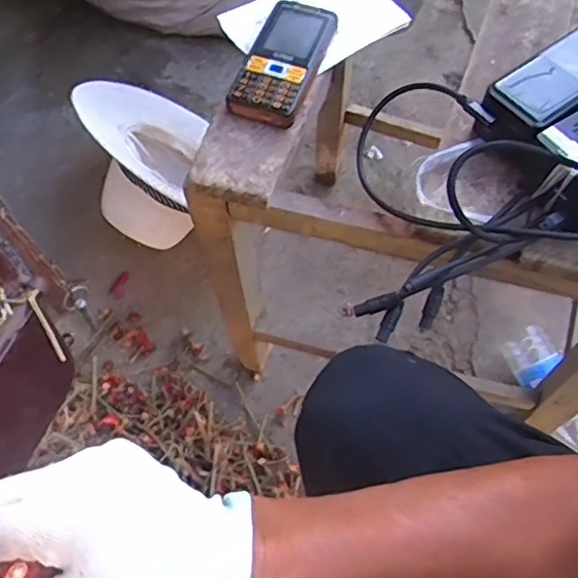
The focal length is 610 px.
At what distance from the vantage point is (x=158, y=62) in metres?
1.12

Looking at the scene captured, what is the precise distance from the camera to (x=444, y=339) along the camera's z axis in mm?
863

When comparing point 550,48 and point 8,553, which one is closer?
point 8,553

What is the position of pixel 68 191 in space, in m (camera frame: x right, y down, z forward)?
(-0.369, -0.163, 1.005)

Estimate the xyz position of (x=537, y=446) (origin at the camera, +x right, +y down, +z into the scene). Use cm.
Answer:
(15.7, 9.9, 39.3)

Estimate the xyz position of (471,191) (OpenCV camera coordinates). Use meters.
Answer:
(0.136, -0.073, 0.458)

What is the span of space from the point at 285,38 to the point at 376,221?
177mm

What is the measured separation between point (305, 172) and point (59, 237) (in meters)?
0.40

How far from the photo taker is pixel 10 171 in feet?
3.29

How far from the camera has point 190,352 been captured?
0.86 m

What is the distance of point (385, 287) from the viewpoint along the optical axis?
90.2cm

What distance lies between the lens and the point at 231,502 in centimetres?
30.3

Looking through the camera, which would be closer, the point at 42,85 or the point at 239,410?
the point at 239,410

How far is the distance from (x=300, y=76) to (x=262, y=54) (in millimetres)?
41

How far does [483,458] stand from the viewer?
1.219 ft

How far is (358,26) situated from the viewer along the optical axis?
57.7 centimetres

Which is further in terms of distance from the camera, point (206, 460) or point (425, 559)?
point (206, 460)

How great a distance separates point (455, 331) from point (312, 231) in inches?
17.90

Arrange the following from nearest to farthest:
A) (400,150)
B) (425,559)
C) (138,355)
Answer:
1. (425,559)
2. (138,355)
3. (400,150)

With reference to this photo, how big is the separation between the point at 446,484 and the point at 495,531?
3.2 cm

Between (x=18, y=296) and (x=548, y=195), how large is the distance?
0.41 metres

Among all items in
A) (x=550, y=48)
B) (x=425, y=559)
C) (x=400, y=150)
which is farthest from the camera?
(x=400, y=150)

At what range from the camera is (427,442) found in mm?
370
